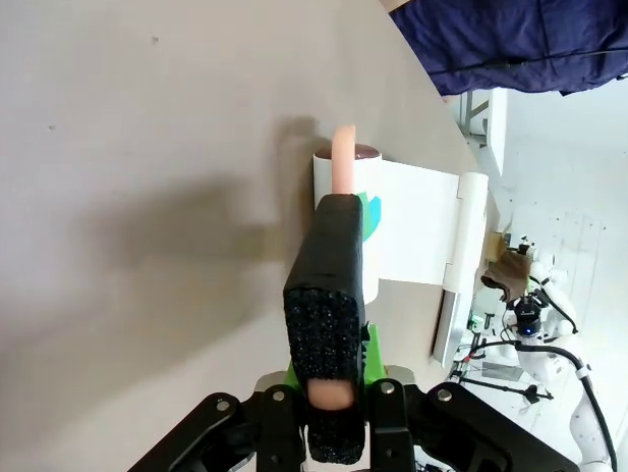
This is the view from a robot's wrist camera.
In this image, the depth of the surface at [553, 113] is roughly 265.5 cm.
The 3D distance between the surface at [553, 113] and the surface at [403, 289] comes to 319.0 cm.
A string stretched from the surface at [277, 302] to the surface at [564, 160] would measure 379.8 cm.
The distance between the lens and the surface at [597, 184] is 278.6 cm.
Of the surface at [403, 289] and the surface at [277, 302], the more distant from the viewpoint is the surface at [403, 289].
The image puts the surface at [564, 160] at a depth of 299.2 cm.
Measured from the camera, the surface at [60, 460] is 10.8 cm away.
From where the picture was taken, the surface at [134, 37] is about 11.9 cm away.
